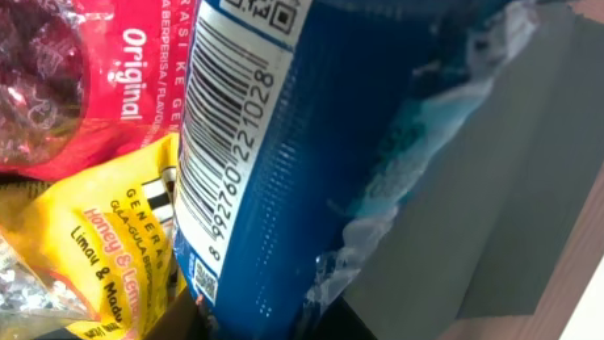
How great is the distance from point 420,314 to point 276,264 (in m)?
0.251

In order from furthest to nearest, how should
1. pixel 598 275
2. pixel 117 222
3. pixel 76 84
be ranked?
pixel 598 275 → pixel 117 222 → pixel 76 84

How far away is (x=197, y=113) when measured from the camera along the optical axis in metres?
0.070

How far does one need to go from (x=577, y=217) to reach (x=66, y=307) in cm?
32.7

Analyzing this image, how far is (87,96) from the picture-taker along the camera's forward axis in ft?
0.400

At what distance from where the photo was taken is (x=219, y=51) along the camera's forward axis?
63 millimetres

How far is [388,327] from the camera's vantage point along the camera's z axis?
284 mm

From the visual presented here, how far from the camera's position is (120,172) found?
0.471 ft

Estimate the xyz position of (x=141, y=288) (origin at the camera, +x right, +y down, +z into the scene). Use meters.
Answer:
(-0.056, 0.041, 0.145)

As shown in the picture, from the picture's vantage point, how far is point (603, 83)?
278mm

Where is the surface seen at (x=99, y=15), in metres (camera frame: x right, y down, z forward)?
(-0.059, -0.045, 0.116)

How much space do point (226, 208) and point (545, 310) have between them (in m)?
0.359

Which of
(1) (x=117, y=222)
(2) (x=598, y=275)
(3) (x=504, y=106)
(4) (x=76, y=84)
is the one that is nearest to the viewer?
(4) (x=76, y=84)

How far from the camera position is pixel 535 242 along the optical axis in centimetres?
31.1

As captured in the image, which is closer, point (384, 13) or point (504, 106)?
point (384, 13)

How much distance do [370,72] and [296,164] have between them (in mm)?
17

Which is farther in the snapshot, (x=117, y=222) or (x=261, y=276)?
(x=117, y=222)

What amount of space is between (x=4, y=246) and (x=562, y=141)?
303mm

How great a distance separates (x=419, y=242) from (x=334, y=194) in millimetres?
215

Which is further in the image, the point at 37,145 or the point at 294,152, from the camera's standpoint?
the point at 37,145

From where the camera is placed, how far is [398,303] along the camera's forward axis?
0.916 feet

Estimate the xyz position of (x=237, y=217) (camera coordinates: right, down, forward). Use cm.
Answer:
(-1.0, 0.7, 6.7)

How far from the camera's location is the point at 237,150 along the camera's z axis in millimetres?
65
